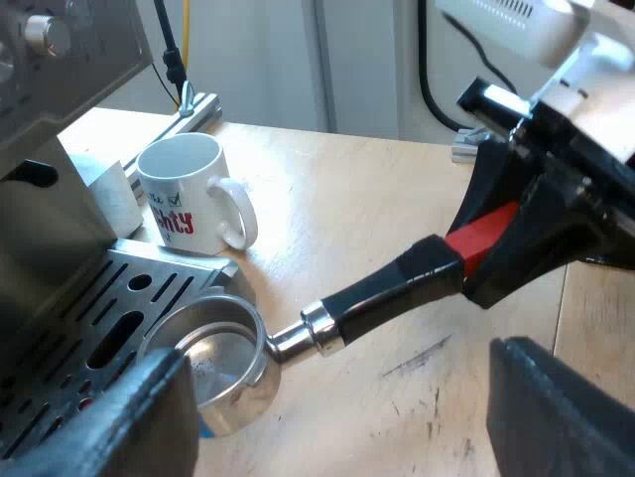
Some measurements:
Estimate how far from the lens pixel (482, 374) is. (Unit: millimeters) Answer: 451
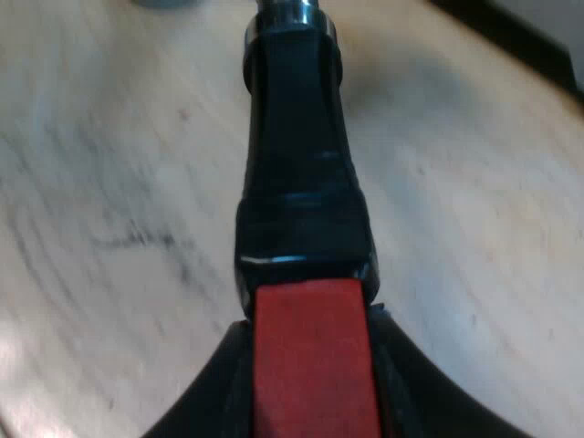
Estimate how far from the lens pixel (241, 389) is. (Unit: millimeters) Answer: 85
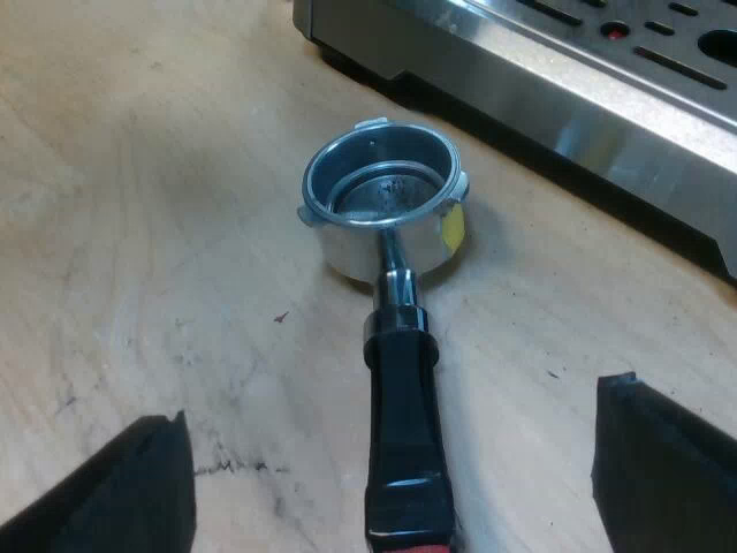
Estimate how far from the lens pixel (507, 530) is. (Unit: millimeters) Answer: 217
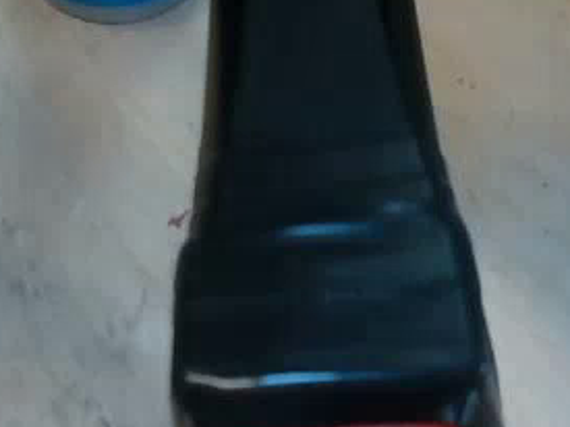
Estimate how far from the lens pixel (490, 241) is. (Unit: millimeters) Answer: 303
